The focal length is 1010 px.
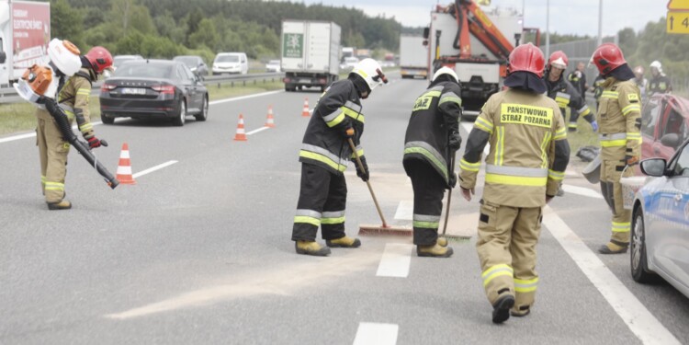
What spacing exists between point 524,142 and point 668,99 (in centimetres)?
485

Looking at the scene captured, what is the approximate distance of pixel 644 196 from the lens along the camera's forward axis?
764cm

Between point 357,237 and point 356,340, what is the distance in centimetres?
362

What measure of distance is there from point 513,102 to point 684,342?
5.89 feet

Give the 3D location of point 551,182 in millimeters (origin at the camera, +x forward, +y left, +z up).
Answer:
(6684, -1376, -67)

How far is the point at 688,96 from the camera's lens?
29.7 m

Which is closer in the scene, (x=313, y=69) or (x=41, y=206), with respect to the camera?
(x=41, y=206)

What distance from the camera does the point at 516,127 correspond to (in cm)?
644

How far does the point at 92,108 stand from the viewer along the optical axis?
2752 cm

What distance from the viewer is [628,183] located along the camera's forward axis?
8.84m

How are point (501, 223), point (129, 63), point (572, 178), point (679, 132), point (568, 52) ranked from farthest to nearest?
point (568, 52)
point (129, 63)
point (572, 178)
point (679, 132)
point (501, 223)

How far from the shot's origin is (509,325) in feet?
20.5

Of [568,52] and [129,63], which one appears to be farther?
[568,52]

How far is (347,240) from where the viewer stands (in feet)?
29.0

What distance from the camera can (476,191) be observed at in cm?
1329

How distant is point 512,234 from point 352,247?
8.18 feet

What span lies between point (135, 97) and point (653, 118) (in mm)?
13370

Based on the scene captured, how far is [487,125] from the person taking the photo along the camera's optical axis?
6473mm

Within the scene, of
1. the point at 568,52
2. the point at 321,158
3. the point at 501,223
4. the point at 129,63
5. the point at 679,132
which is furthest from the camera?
the point at 568,52

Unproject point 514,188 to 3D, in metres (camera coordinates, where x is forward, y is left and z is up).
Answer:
(6.41, -1.09, -0.10)

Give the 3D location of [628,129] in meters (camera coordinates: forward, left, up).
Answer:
(8.93, -2.52, 0.38)

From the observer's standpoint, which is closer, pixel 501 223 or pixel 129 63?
pixel 501 223

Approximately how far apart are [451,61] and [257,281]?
64.9 feet
